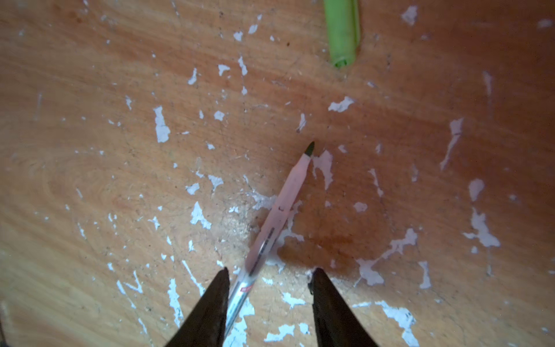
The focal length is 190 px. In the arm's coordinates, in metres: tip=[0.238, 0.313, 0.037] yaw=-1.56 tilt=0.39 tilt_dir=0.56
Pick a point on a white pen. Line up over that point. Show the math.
White pen: at (282, 207)
Where the gripper would land: (276, 254)
Gap right in the image ≈ 0.003 m
Gap up in the image ≈ 0.028 m
Image right, in the arm's axes = (cos(yaw), sin(yaw)) = (cos(-1.56), sin(-1.56)) = (0.011, -1.000)
Image up, in the arm's axes = (-sin(yaw), cos(yaw)) = (1.000, 0.011)
Move = gap right × image right + gap up × image up = 0.003 × (0.011, -1.000) + 0.028 × (1.000, 0.011) = (0.028, -0.003) m
Goal = tip + move = (0.238, 0.313) + (0.028, -0.003) = (0.266, 0.310) m
Distance to move = √(0.028² + (-0.003)²) = 0.028 m
Lined up already (within 0.02 m)? 0.028 ≥ 0.02, so no
